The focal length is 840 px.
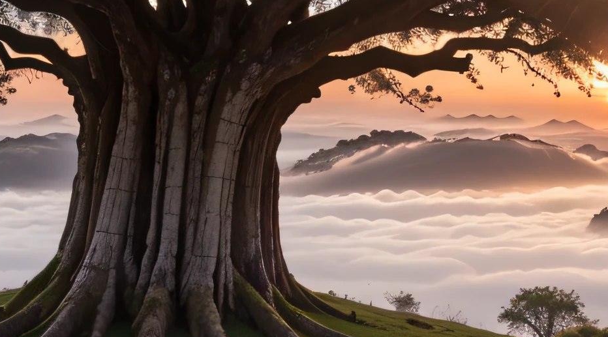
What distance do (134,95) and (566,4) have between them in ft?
32.5

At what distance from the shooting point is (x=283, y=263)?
23.8 meters

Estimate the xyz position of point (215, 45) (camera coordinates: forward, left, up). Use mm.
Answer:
(19498, 2046, 2851)

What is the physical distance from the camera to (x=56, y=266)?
2205cm

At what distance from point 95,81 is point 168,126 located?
378 centimetres

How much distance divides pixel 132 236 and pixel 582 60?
11.2 m

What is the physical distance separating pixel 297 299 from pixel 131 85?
26.2 feet

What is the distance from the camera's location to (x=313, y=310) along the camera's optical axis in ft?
79.0

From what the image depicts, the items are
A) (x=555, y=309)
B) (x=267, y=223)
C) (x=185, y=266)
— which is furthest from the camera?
(x=555, y=309)

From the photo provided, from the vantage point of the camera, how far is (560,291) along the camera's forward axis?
90.2 feet

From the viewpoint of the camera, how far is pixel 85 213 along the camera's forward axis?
21463mm

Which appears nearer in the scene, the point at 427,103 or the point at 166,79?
the point at 166,79

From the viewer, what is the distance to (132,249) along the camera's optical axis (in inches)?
771

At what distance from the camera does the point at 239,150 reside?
2105cm

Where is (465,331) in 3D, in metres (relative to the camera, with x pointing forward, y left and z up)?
(27.96, -5.31, -5.33)

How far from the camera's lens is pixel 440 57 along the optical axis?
70.5ft

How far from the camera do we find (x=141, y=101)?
1983 cm

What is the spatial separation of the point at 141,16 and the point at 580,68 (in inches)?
415

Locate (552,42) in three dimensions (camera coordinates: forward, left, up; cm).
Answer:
(1860, -557, 284)

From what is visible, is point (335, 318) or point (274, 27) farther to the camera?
point (335, 318)

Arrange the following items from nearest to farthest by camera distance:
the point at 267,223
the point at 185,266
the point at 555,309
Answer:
the point at 185,266
the point at 267,223
the point at 555,309

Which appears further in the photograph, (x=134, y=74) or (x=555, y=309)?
(x=555, y=309)

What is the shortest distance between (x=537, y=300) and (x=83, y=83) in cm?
1577
